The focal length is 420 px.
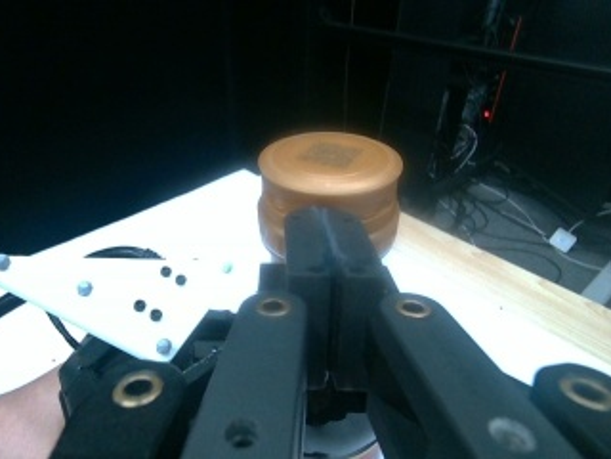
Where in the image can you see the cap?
[331,171]

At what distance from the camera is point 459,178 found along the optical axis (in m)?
1.904

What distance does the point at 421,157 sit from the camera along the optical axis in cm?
164.2

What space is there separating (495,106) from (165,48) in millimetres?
1509

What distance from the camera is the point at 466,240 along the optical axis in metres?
1.674

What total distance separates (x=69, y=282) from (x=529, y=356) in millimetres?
358

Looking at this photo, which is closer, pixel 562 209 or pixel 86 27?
pixel 86 27

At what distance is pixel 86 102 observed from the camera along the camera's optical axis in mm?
821

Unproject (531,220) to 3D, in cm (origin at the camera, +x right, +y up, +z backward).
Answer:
(94.7, 3.6, -178.2)

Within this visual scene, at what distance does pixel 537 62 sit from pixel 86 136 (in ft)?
3.262

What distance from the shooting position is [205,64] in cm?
100.5

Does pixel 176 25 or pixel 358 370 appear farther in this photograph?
pixel 176 25

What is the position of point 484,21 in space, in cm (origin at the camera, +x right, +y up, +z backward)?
(71.2, 83.0, -168.5)

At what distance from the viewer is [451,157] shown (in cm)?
186.4

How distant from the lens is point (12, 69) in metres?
0.699

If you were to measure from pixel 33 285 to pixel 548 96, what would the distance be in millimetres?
1876

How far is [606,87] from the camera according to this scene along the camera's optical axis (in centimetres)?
87.0

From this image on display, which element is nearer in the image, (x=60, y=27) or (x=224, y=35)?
(x=60, y=27)
